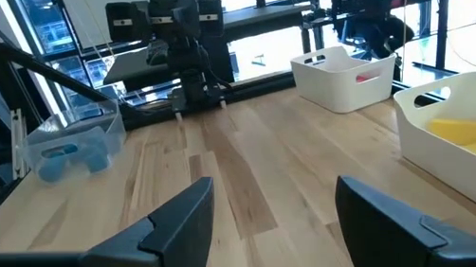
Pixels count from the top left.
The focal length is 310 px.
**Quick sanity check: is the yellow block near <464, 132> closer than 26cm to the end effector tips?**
No.

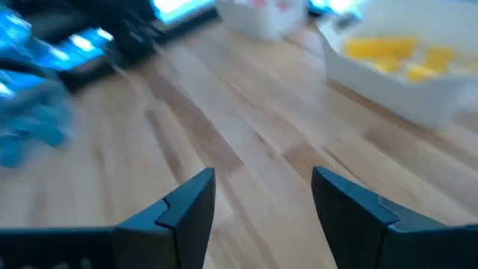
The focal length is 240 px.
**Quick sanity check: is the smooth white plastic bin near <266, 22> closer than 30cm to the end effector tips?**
No.

